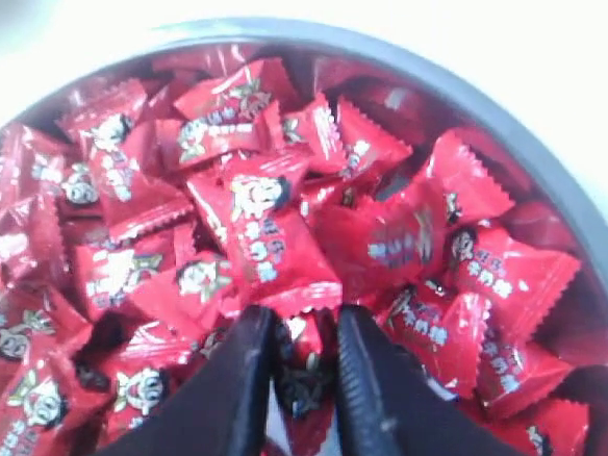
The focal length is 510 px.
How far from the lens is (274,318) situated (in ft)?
0.340

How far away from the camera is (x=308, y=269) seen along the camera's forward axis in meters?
0.109

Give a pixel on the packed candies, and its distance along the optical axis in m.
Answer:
(257, 228), 0.112 m

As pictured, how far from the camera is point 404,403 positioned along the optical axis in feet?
0.228

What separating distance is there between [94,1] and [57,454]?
0.565 feet

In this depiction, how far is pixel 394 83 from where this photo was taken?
0.154m

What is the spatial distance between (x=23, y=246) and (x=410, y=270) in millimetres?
115

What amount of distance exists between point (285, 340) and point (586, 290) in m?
0.088

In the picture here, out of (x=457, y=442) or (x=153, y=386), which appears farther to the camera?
(x=153, y=386)

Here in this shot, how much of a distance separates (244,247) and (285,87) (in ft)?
0.245

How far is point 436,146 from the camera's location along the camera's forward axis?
155 millimetres

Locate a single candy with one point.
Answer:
(303, 383)

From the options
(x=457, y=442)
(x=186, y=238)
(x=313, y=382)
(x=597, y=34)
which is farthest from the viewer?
(x=597, y=34)

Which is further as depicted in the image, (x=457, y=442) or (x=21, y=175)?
(x=21, y=175)

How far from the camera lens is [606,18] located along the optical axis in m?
0.182

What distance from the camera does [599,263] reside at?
0.132 meters

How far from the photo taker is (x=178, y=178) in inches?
6.39

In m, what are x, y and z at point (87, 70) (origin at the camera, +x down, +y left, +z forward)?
(-0.051, 0.069, 0.165)

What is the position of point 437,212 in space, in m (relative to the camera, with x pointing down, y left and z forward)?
(-0.005, -0.040, 0.153)
